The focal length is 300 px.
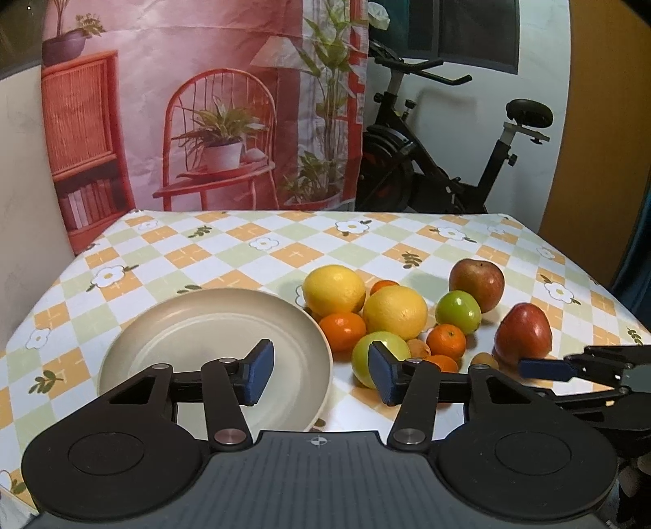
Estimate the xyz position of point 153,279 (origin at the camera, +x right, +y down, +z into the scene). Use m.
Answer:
(-0.218, 0.007, 0.360)

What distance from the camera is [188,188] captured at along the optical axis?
2.808 feet

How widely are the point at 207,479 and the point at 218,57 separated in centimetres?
99.3

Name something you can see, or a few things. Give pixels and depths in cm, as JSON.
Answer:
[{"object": "exercise bike", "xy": [422, 157], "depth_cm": 127.7}, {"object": "empty cream plate", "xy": [154, 325], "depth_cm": 26.6}]

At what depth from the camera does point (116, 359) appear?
0.723ft

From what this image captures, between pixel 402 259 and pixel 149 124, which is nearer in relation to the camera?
pixel 402 259

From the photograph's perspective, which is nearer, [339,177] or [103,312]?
[103,312]

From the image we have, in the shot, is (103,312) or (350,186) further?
(350,186)

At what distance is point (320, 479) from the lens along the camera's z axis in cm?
4.8

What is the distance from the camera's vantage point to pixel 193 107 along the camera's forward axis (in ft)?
2.429

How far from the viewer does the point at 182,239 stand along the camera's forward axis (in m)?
0.459

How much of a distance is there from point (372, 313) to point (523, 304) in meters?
0.152

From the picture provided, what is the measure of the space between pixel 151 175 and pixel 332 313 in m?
0.740

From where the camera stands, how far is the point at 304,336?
0.271 meters

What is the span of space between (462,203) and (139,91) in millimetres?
1294

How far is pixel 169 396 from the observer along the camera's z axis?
0.259 ft

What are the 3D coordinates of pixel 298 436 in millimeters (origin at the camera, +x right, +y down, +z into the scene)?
(-5, 37, 63)

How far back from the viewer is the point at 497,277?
0.967ft
